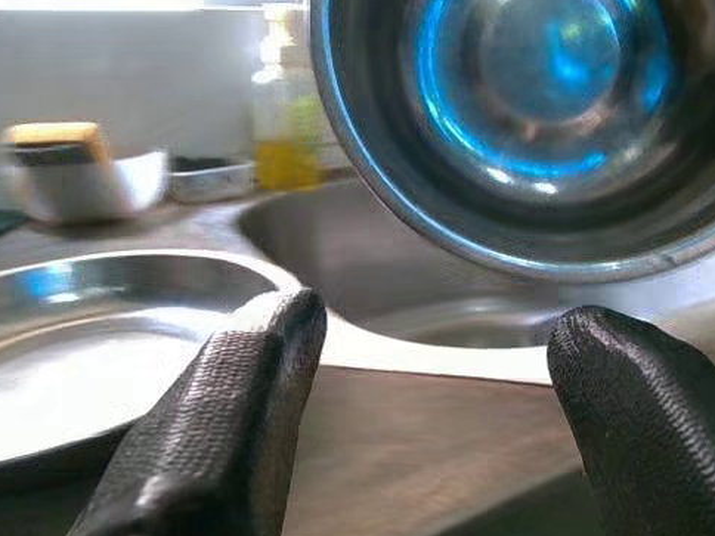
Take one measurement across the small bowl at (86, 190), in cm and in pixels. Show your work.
Real span ≈ 5.1 cm
Edges: (85, 163), (89, 222)
Span in the image = √((89 − 85)² + (222 − 163)²) = 59 px
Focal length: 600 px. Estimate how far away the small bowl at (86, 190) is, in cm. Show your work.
Distance from the camera = focal length × real span ÷ span in the image = 600 × 5.1 ÷ 59 = 51.9 cm
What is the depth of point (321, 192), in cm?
64.3
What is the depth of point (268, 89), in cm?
61.2
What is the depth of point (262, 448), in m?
0.063
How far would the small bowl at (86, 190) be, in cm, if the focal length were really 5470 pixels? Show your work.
Distance from the camera = focal length × real span ÷ span in the image = 5470 × 5.1 ÷ 59 = 472.8 cm
